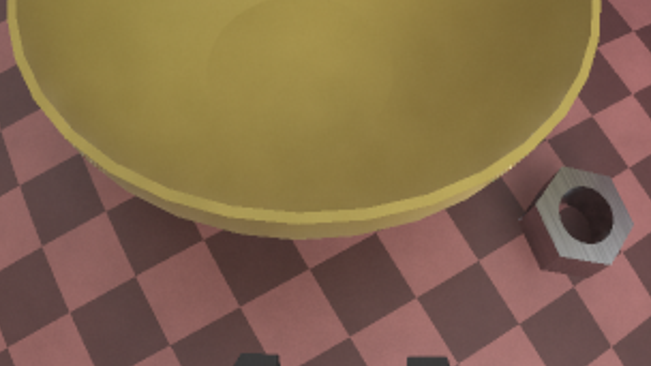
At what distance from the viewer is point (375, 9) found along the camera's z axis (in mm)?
278

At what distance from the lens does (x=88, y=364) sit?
0.706 ft

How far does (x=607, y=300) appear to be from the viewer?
0.236 meters

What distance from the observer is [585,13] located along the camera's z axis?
193mm

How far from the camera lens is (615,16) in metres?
0.298
